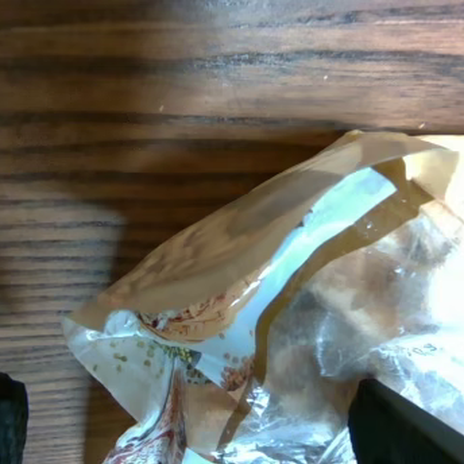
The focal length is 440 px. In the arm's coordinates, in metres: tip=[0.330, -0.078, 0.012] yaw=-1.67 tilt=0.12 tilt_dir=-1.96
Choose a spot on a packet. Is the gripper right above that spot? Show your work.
Packet: pixel (406, 265)
Spot straight below the gripper: (180, 398)
Offset right in the image ≈ 0.047 m
Offset up in the image ≈ 0.028 m
Image right, in the arm's axes = (cos(yaw), sin(yaw)) = (cos(-1.67), sin(-1.67)) = (-0.099, -0.995)
Image up, in the arm's axes = (-sin(yaw), cos(yaw)) = (0.995, -0.099)
Move = offset right × image right + offset up × image up = 0.047 × (-0.099, -0.995) + 0.028 × (0.995, -0.099) = (0.023, -0.050) m
New position = tip + move = (0.330, -0.078) + (0.023, -0.050) = (0.353, -0.128) m
Length of the move = √(0.023² + (-0.050)²) = 0.055 m
Lined up (within 0.02 m)? 0.055 ≥ 0.02, so no
